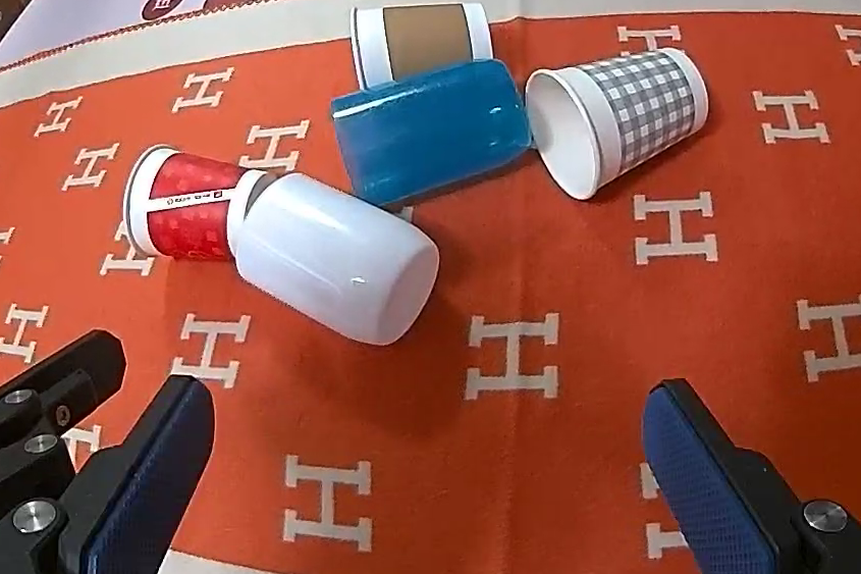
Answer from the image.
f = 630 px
**Question:** If someone slid the blue cup at x=431, y=131 over to the white cup at x=358, y=268, would it travel up or down in the frame?
**Answer:** down

**Question:** To end up at the white cup at x=358, y=268, should the red paper cup at x=187, y=204 be nudged left or right?
**Answer:** right

**Question:** In this wrist-camera shot, is the red paper cup at x=187, y=204 to the right or the left of the blue cup at x=431, y=131?
**Answer:** left

